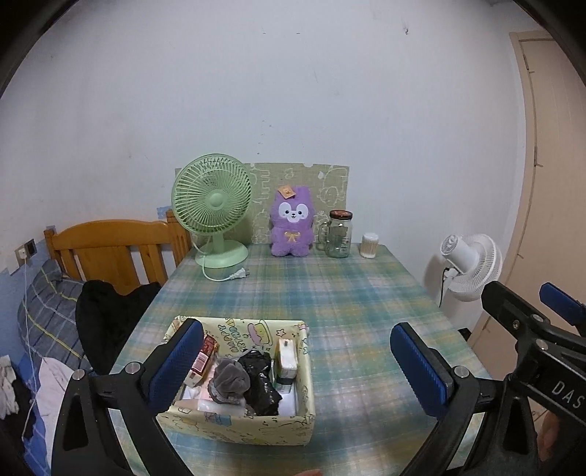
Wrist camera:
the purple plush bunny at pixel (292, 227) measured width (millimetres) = 133
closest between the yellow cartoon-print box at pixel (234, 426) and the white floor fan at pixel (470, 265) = yellow cartoon-print box
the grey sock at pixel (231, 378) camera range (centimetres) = 23.0
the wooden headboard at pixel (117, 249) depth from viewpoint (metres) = 0.720
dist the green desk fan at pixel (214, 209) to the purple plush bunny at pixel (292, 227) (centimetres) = 24.9
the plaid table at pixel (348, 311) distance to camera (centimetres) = 47.7
